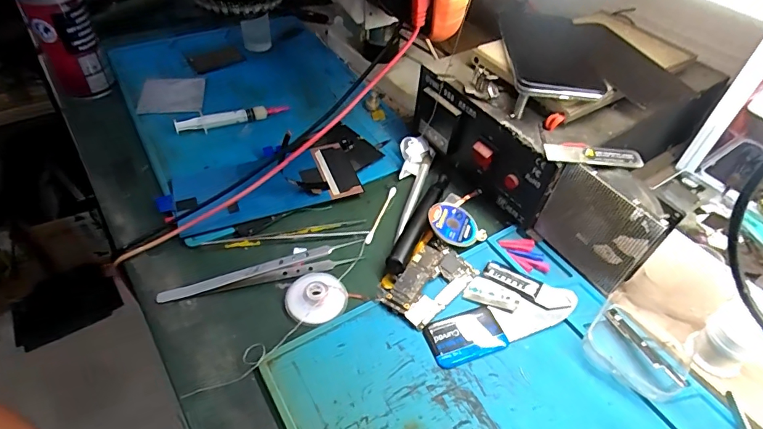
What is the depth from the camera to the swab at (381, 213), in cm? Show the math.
Edge pixels: (395, 186), (366, 244)
True size across the view ≈ 5.8 cm
Apparent size = sqrt((395 - 366)^2 + (244 - 186)^2) = 65 px
Focal length ≈ 450 px
Distance from the camera = focal length * true size / apparent size = 450 * 5.8 / 65 = 40.2 cm
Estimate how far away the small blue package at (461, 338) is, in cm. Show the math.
Edge pixels: (430, 350), (499, 324)
True size across the view ≈ 5.2 cm
Apparent size = sqrt((499 - 430)^2 + (350 - 324)^2) = 74 px
Distance from the camera = focal length * true size / apparent size = 450 * 5.2 / 74 = 31.6 cm
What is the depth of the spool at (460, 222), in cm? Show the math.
Edge pixels: (434, 204), (471, 245)
True size across the view ≈ 4.8 cm
Apparent size = sqrt((471 - 434)^2 + (245 - 204)^2) = 55 px
Distance from the camera = focal length * true size / apparent size = 450 * 4.8 / 55 = 39.3 cm
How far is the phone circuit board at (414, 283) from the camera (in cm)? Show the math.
Edge pixels: (394, 311), (455, 251)
True size across the view ≈ 6.6 cm
Apparent size = sqrt((455 - 394)^2 + (311 - 251)^2) = 86 px
Distance from the camera = focal length * true size / apparent size = 450 * 6.6 / 86 = 34.5 cm
